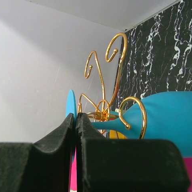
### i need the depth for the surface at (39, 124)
32 in.

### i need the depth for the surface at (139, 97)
27 in.

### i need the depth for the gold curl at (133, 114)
7 in.

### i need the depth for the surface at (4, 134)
29 in.

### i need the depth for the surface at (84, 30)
33 in.

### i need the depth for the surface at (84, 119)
5 in.

